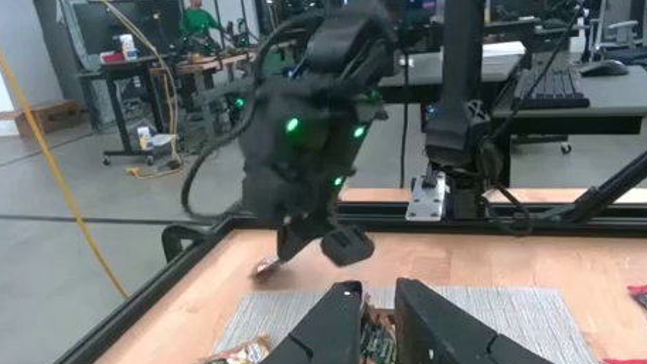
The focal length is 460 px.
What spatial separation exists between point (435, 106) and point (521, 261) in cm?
23.2

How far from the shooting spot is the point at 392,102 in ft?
3.791

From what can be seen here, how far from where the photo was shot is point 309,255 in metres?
0.629

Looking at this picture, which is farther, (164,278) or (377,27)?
(164,278)

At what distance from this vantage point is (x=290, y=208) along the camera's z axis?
449 mm

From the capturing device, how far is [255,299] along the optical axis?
54.1cm

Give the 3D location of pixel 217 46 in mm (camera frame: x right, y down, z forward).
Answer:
(-1180, -1505, 5213)

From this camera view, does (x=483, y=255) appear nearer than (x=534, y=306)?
No

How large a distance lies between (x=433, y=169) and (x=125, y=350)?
463 mm

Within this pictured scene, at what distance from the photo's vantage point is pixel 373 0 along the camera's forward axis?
1.507 feet

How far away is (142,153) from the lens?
477.9 cm

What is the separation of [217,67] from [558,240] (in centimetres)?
493.0

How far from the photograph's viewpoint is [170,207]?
345.2cm

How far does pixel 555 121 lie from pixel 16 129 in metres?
6.963

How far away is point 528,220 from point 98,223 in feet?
10.843

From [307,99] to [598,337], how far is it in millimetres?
349

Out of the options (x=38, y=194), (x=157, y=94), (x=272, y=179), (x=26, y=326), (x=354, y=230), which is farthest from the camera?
(x=157, y=94)

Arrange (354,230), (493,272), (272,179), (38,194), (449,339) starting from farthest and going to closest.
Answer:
(38,194)
(493,272)
(354,230)
(272,179)
(449,339)

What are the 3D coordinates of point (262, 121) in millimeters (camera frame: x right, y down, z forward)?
(-53, -53, 405)

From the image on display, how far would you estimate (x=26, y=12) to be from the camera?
5.485 metres

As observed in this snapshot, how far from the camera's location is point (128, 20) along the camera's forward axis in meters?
4.356

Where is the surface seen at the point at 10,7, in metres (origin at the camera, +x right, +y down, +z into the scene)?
(-3.579, -1.986, 5.375)

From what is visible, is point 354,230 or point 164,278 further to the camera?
point 164,278
